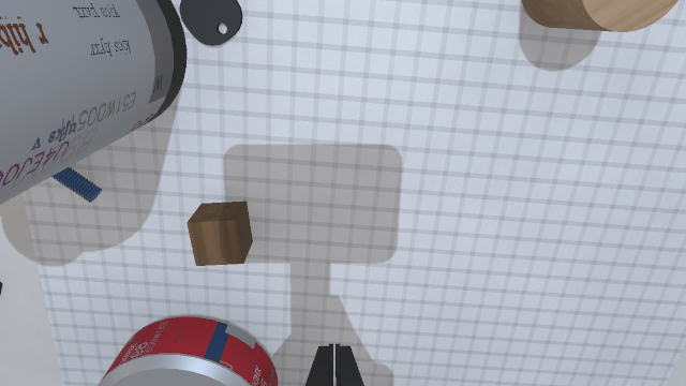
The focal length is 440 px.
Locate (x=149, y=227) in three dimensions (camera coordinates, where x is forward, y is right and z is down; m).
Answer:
(0.205, -0.090, 0.016)

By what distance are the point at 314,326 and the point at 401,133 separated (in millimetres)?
109

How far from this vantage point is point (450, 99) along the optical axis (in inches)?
7.15

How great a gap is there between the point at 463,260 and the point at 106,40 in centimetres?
16.9

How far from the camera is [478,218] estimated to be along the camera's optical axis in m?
0.202

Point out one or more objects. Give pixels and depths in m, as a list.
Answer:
- block [220, 233]: 0.182 m

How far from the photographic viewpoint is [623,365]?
9.23 inches

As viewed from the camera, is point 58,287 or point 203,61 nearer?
point 203,61

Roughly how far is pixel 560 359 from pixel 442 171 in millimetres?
128

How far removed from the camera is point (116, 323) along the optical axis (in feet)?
0.739

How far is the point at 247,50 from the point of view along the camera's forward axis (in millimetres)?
175

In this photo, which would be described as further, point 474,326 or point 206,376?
point 474,326

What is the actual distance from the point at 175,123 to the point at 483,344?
0.186 m

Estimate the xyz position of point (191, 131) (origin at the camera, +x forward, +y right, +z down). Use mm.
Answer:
(187, -65, -26)

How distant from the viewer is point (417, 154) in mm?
191

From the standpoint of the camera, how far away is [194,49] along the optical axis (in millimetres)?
175

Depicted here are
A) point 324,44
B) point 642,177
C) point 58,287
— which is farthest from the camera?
point 58,287

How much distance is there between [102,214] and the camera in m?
0.202
